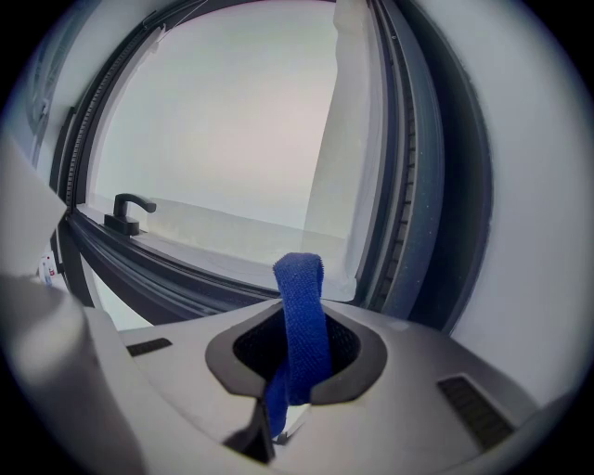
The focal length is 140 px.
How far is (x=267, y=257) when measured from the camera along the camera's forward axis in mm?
162

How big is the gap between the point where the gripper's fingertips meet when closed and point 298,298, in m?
0.036

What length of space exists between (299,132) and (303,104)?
0.140 ft

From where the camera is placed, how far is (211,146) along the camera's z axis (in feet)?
0.483

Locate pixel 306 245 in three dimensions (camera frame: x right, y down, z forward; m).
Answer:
(0.008, 0.013, 0.158)

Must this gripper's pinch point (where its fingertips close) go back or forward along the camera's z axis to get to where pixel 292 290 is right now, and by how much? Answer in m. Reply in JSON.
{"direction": "back", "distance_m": 0.029}

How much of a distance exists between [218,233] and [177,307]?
0.314ft

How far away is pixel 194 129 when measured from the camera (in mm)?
144

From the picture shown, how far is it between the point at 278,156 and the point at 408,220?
5.60 inches

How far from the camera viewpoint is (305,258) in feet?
0.302

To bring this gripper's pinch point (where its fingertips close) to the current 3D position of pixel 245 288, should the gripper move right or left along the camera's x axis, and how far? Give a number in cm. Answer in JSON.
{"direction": "left", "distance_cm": 4.2}

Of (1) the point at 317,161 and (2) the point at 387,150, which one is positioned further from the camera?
(1) the point at 317,161

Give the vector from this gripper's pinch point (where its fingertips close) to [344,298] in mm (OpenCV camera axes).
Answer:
(48, 5, 9)

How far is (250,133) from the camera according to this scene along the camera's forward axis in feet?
0.473

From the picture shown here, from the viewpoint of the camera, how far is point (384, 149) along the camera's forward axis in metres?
0.102

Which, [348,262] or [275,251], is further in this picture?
[275,251]

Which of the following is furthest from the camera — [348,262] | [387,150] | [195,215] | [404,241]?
[195,215]

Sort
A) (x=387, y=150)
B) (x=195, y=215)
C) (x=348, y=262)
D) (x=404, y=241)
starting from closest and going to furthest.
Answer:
(x=404, y=241) → (x=387, y=150) → (x=348, y=262) → (x=195, y=215)

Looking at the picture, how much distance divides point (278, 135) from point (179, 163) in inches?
5.83

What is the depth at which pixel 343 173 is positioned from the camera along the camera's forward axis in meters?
0.142

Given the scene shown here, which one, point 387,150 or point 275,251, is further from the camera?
point 275,251

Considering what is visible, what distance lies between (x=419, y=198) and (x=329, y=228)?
9.2cm

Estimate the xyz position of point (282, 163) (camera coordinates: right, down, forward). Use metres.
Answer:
(-0.019, -0.079, 0.148)

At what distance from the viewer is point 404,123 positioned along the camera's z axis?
0.262 ft

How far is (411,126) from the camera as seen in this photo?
0.245ft

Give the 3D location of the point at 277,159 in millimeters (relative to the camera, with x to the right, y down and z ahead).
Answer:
(-25, -85, 148)

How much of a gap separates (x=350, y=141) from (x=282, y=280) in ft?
0.515
